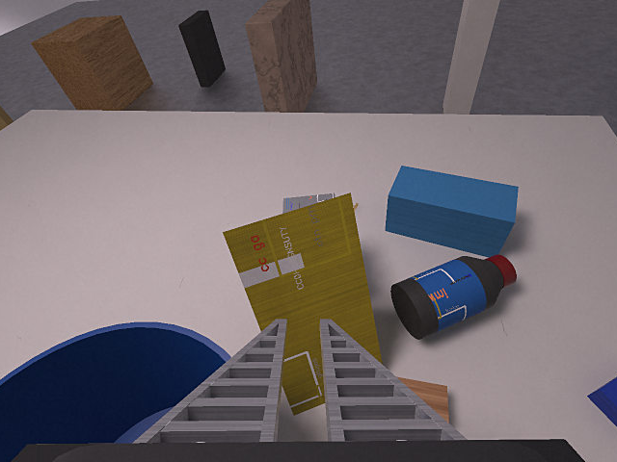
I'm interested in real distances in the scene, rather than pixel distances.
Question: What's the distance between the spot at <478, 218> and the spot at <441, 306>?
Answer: around 105 mm

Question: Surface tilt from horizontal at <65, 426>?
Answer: around 80 deg

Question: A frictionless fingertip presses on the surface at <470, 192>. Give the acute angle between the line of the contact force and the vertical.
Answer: around 0 deg

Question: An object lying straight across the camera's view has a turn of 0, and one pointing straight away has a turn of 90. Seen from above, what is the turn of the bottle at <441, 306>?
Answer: around 21 deg

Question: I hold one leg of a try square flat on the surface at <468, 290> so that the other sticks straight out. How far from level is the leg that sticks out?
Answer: around 59 deg

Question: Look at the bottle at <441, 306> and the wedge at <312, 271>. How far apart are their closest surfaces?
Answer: around 36 mm

